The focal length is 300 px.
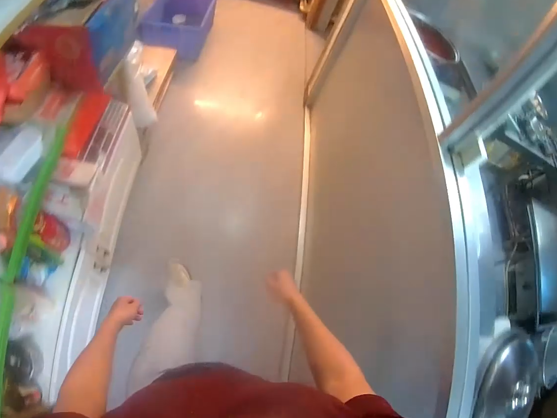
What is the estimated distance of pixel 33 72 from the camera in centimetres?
43.0

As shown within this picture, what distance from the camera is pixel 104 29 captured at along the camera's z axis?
1.664ft

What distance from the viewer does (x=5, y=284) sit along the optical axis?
37.4 cm

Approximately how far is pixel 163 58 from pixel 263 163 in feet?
2.718

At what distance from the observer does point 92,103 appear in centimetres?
82.4

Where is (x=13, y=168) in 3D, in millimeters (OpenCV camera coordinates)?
(-550, -75, 450)

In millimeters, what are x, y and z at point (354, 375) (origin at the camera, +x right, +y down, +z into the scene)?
(124, 257, 411)

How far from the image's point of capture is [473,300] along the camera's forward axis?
18.10 inches

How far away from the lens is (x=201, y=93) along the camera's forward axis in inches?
68.52

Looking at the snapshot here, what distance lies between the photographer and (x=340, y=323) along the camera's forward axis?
4.646 feet

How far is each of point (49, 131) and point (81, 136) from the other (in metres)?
0.337

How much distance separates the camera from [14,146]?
0.461 metres

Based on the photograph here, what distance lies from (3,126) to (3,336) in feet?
1.493

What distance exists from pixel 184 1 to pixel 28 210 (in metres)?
2.100

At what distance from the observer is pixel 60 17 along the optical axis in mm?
442

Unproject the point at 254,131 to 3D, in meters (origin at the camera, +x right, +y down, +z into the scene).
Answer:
(-0.134, -0.442, 1.687)
